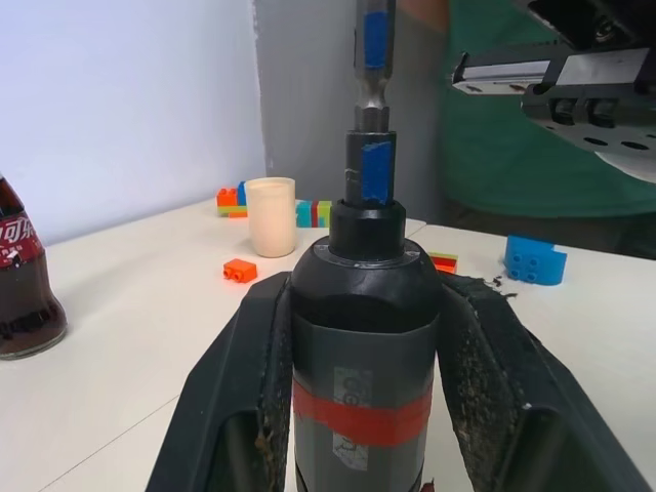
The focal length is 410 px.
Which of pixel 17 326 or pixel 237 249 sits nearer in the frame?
pixel 17 326

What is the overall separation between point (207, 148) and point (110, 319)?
1.657 feet

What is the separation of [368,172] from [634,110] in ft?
0.198

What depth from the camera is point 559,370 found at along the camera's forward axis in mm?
63

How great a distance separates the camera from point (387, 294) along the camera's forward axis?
3.08 inches

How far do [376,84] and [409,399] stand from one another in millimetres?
65

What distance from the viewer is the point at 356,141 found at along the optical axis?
7.9cm

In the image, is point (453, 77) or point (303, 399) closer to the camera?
point (303, 399)

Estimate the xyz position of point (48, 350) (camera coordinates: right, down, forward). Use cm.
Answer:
(-23.4, 8.6, 33.5)

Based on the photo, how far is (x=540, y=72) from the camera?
0.107 m

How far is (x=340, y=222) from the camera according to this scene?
0.083 m

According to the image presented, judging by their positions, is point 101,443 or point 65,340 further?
point 65,340

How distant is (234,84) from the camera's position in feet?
2.728

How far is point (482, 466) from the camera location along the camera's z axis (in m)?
0.069

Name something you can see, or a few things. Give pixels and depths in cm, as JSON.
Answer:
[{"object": "pen-shaped black electric screwdriver", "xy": [361, 337], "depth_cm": 7.9}]

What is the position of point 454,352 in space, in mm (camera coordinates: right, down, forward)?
(26, 21, 81)

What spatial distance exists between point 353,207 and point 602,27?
0.234 feet

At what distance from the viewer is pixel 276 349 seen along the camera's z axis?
0.070 metres
